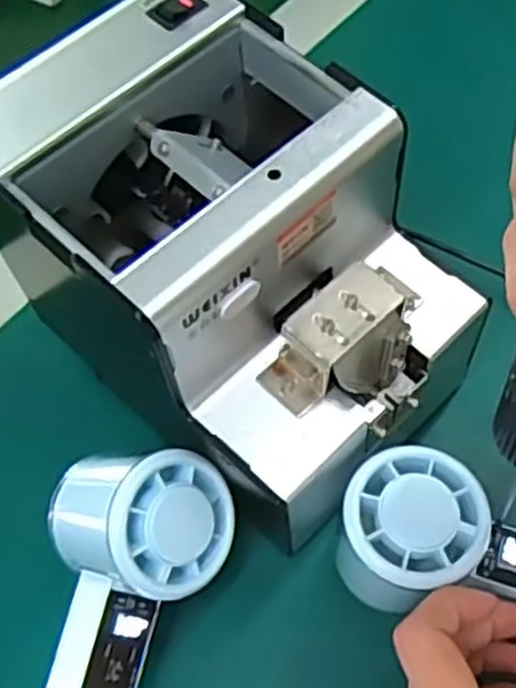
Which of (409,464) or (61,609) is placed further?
(61,609)

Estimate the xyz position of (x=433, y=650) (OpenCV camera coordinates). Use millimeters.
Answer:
(61, 107, 270)

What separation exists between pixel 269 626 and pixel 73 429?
0.486ft

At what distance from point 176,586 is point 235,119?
0.201 metres

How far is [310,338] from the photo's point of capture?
30.2 centimetres

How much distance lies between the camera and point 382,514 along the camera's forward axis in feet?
1.013

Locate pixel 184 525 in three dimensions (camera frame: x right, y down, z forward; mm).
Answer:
(-29, 72, 319)

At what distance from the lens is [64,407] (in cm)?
42.7

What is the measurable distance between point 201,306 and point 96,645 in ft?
0.459

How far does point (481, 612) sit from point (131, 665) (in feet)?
0.452

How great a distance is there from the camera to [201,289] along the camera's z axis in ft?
0.892

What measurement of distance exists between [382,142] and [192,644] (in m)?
0.225

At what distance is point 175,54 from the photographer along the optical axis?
31.8 cm

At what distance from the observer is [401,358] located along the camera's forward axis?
0.319 m

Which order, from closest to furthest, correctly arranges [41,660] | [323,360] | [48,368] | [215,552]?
[323,360]
[215,552]
[41,660]
[48,368]

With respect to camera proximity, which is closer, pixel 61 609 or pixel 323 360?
pixel 323 360

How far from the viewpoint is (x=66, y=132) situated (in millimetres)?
304

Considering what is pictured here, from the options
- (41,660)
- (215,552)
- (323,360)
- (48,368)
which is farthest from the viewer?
(48,368)

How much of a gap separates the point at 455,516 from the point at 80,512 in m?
0.158

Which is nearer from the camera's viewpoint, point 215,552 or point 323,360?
point 323,360

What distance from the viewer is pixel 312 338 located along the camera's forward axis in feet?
0.991

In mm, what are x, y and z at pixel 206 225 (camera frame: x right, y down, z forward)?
(-17, -40, 278)

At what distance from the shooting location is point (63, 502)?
1.181ft
